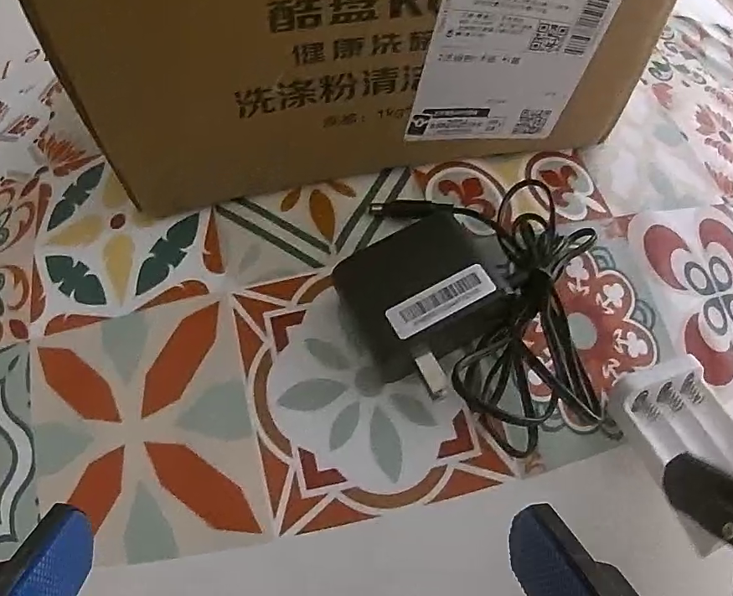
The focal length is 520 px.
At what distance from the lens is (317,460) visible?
0.176 metres

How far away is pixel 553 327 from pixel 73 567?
0.534 ft

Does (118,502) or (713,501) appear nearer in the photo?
(713,501)

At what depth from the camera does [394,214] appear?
218 mm

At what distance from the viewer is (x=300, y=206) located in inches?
8.80

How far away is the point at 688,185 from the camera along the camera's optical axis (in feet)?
0.814

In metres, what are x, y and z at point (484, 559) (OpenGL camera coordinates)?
(0.044, -0.090, -0.163)

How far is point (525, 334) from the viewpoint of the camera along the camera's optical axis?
0.202 meters

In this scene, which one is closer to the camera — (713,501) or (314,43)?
(713,501)

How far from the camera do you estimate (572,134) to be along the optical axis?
0.232m

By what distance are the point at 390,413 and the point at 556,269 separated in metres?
0.086

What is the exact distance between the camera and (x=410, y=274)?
0.177m

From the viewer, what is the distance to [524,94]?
19.9 cm

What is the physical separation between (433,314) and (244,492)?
0.296 ft

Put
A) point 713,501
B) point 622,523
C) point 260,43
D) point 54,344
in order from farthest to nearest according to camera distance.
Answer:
point 54,344 > point 622,523 > point 260,43 > point 713,501

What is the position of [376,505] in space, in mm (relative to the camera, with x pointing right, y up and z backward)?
(5, -72, -170)

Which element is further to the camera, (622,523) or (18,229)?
(18,229)

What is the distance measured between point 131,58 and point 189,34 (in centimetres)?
1.9

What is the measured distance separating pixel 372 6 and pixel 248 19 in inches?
1.52

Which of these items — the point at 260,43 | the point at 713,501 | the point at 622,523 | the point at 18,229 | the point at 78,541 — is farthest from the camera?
the point at 18,229

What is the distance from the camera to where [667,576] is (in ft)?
0.524

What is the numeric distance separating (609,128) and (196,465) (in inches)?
9.69

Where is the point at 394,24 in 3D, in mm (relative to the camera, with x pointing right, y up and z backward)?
(12, 91, -155)
